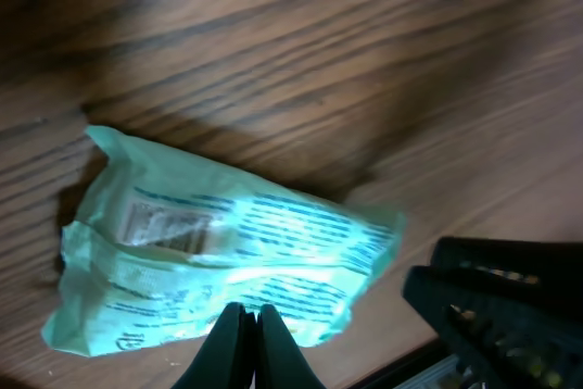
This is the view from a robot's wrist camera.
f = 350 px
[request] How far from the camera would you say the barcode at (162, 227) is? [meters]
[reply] 0.10 meters
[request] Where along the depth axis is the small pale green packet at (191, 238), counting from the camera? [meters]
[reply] 0.11 meters
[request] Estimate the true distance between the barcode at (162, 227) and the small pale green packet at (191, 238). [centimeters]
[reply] 1 centimeter
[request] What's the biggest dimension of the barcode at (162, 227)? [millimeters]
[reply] 23 millimeters
